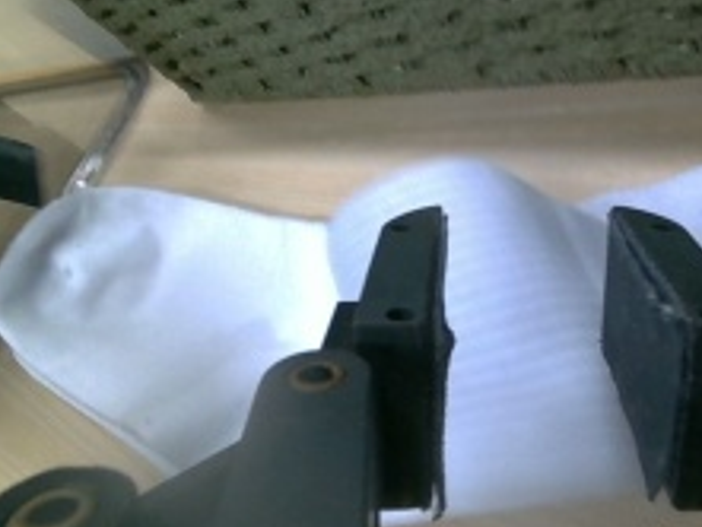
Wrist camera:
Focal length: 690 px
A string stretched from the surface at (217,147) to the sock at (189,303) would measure 8 cm.
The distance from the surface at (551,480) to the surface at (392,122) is 14 cm.
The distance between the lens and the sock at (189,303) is 26 cm.
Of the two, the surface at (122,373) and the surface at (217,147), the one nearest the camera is the surface at (122,373).
